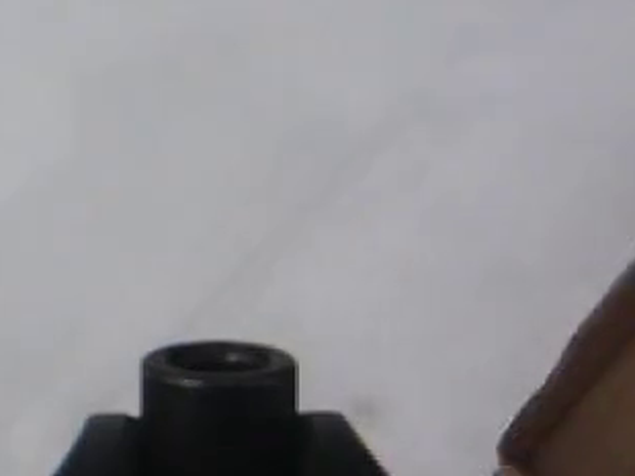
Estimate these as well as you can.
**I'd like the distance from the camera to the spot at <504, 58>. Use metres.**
0.377 metres

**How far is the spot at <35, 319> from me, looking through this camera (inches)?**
14.3 inches

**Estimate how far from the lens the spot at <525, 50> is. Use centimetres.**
37.8 centimetres

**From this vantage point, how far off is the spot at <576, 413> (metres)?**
0.327 metres

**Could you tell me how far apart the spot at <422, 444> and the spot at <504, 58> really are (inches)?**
5.7 inches

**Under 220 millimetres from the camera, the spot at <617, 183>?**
No

